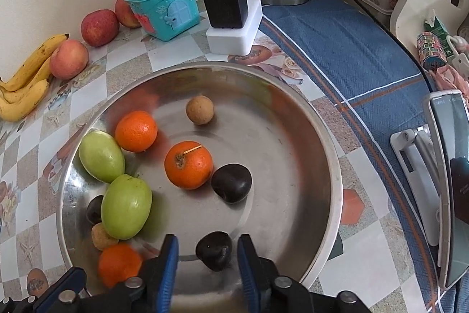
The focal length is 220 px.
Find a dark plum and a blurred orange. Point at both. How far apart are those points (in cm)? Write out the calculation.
Dark plum: pixel (215, 250), depth ≈ 14.0 cm
Blurred orange: pixel (119, 265), depth ≈ 13.7 cm
Offset in the image plane ≈ 6.6 cm
Depth offset = 14.0 − 13.7 = 0.3 cm
Total distance = √(offset in the image plane² + depth offset²) = √(6.6² + 0.3²) = 6.6 cm
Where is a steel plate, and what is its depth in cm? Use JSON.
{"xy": [337, 167], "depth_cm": 12.7}
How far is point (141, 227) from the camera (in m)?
0.165
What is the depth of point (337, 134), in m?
0.166
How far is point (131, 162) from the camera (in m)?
0.207
